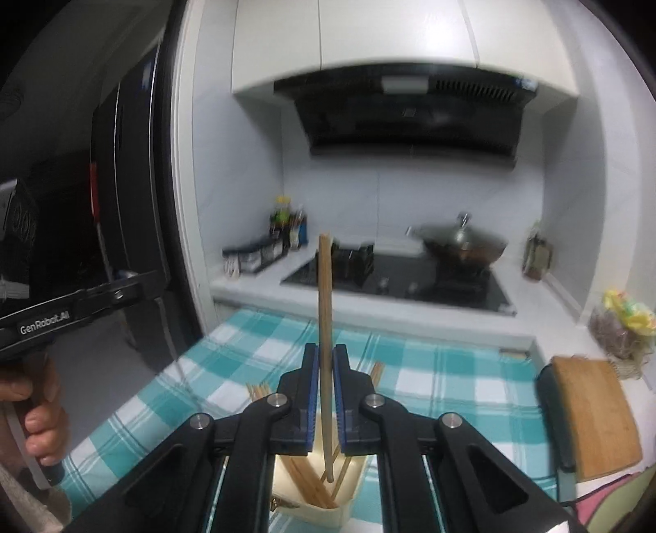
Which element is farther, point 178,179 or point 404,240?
point 404,240

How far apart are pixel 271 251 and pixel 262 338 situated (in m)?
0.471

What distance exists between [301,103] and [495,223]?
0.962 m

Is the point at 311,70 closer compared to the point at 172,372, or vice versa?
the point at 172,372

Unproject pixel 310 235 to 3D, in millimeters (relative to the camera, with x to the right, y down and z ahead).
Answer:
(-69, -245, 1272)

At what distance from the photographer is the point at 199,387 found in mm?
472

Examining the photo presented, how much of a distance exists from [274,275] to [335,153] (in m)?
0.636

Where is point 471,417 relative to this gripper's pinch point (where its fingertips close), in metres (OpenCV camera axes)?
(0.279, 0.217, 0.239)

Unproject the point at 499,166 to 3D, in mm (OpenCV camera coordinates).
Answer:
(751, -498, 794)

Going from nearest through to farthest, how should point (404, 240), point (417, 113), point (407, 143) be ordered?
1. point (417, 113)
2. point (407, 143)
3. point (404, 240)

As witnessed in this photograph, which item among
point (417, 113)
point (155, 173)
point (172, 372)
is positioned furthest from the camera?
point (417, 113)

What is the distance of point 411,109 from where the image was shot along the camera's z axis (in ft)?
2.329

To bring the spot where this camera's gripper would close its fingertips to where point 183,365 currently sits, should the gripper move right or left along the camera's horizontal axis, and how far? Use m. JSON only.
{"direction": "left", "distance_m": 0.351}

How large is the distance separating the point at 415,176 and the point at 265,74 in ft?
2.434

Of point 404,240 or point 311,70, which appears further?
point 404,240

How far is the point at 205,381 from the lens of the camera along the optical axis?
492mm

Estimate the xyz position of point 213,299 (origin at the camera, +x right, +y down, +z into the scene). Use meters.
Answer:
(-0.406, 0.061, 0.864)

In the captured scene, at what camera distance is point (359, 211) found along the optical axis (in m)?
1.133

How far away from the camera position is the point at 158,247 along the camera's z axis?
81.6 cm

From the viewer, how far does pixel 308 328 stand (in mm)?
678

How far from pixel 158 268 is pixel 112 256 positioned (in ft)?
2.048

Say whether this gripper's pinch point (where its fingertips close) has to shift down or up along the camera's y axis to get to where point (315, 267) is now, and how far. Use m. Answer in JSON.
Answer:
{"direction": "up", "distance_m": 0.094}

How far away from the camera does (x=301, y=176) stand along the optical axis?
116.8cm

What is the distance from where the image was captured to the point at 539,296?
655 millimetres

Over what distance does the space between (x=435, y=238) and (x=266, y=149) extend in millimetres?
857

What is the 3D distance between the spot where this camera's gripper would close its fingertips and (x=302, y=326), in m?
0.564

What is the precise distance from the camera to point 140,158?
0.694 m
